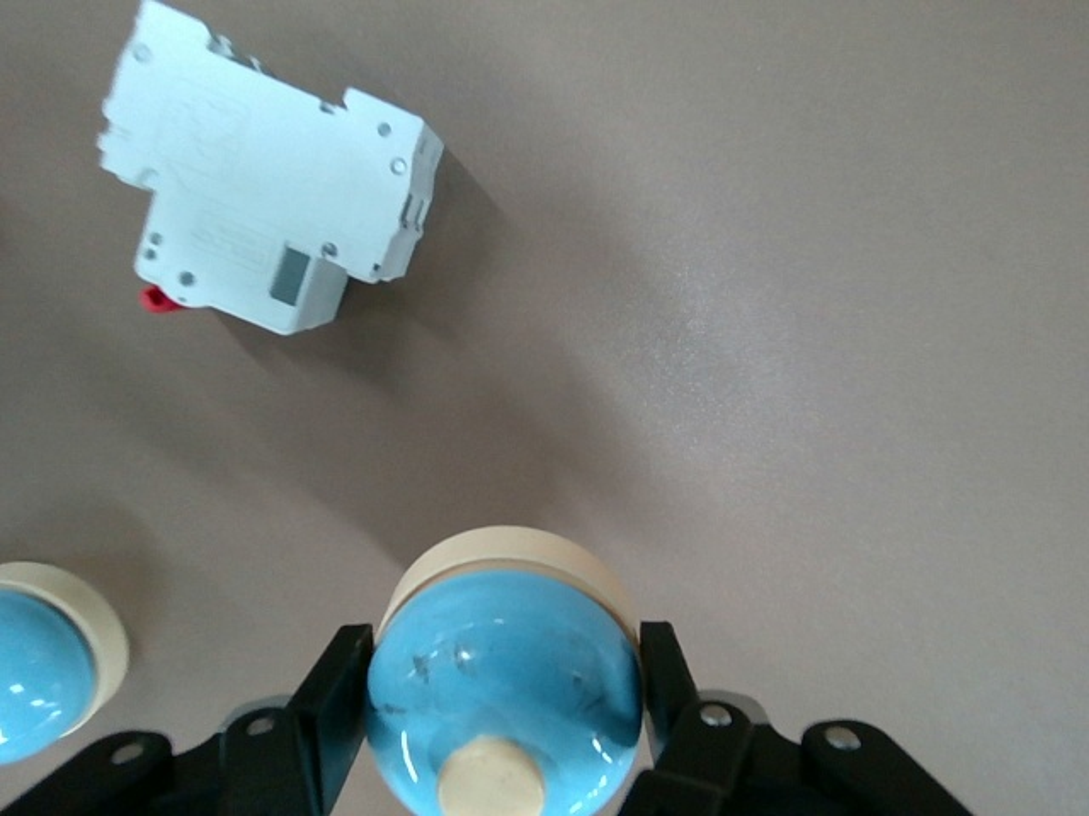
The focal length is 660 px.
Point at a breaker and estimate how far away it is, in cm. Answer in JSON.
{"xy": [264, 191], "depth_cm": 16.9}
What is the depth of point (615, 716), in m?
0.126
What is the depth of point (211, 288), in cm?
17.5
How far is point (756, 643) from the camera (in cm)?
23.5
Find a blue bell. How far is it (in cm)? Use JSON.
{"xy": [506, 679], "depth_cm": 12.1}
